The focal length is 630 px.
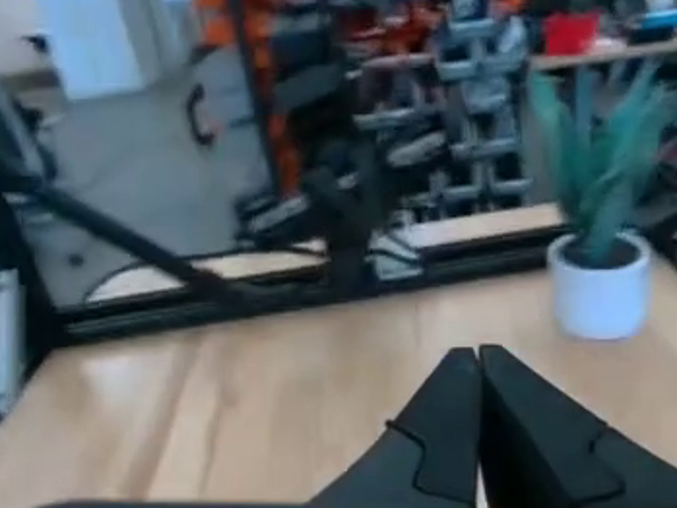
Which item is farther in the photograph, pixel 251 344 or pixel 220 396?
pixel 251 344

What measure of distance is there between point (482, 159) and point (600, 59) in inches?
18.67

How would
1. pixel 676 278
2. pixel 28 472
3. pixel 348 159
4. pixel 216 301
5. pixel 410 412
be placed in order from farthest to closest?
1. pixel 216 301
2. pixel 676 278
3. pixel 28 472
4. pixel 348 159
5. pixel 410 412

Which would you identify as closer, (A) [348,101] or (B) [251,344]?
(A) [348,101]

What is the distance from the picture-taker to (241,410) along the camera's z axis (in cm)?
55.7

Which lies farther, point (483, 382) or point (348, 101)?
point (348, 101)

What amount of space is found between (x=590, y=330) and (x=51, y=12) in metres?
4.40

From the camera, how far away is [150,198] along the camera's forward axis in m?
2.99

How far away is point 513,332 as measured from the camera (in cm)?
58.1

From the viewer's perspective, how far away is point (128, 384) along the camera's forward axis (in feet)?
2.04

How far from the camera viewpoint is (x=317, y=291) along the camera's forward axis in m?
0.69

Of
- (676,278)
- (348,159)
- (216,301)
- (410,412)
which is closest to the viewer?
(410,412)

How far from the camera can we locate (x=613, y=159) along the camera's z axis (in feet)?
1.60

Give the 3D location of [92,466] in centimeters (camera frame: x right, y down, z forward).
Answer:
(-19.7, 17.2, 52.8)

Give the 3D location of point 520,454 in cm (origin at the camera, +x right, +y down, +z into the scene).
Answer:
(2.2, 2.4, 7.1)

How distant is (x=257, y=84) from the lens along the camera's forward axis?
2.25 metres

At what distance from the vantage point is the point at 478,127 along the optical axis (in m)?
1.99

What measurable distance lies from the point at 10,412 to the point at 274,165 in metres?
1.83

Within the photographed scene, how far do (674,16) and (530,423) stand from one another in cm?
223.5

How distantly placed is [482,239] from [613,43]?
1.52m

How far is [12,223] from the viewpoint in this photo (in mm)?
648

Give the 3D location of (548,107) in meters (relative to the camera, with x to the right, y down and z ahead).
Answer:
(0.183, -0.127, 0.527)

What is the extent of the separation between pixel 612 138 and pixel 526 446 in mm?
489
